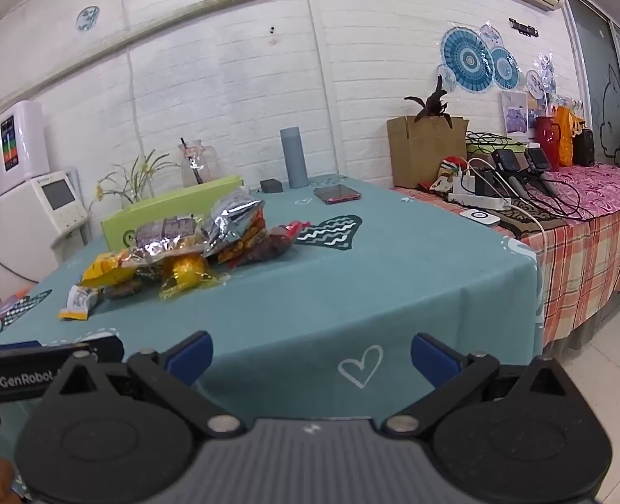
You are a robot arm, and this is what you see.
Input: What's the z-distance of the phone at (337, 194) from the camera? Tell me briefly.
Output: The phone at (337, 194) has a depth from the camera of 67.4 cm.
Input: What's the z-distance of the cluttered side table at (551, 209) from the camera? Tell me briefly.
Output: The cluttered side table at (551, 209) has a depth from the camera of 63.1 cm.
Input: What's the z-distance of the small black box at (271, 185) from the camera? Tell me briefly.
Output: The small black box at (271, 185) has a depth from the camera of 87.3 cm.
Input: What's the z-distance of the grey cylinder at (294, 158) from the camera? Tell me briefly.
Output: The grey cylinder at (294, 158) has a depth from the camera of 88.3 cm.
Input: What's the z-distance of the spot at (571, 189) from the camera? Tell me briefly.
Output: The spot at (571, 189) has a depth from the camera of 77.3 cm.
